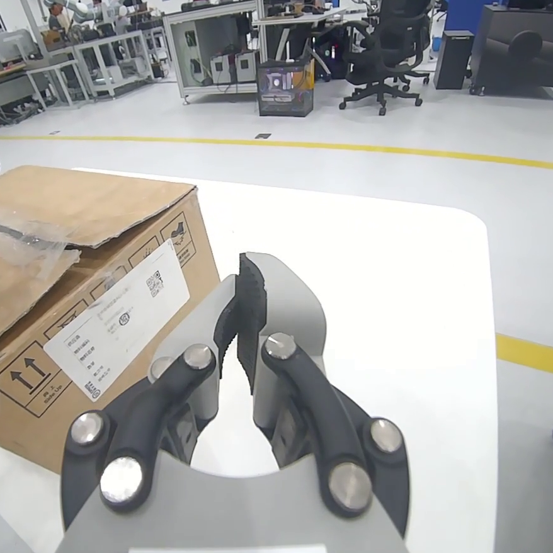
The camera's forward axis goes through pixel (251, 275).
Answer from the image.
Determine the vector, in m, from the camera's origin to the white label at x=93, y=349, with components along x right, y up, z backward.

(-0.116, -0.052, -0.227)

